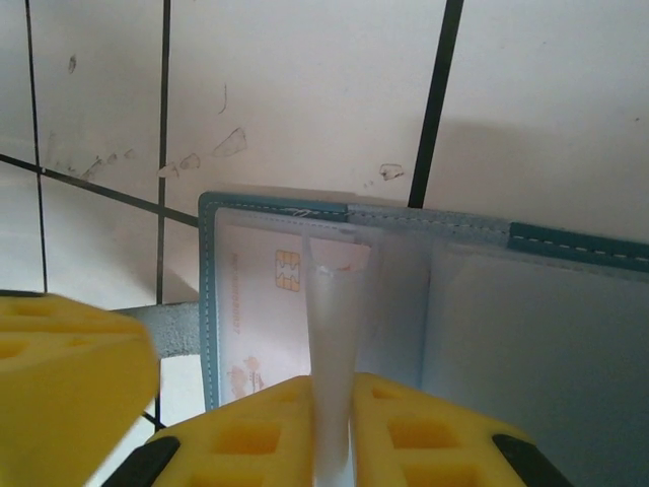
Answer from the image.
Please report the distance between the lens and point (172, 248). 15.6 cm.
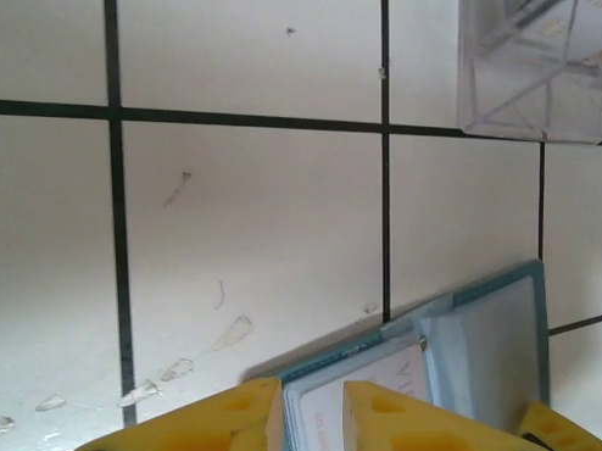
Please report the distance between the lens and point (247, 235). 16.2 cm.
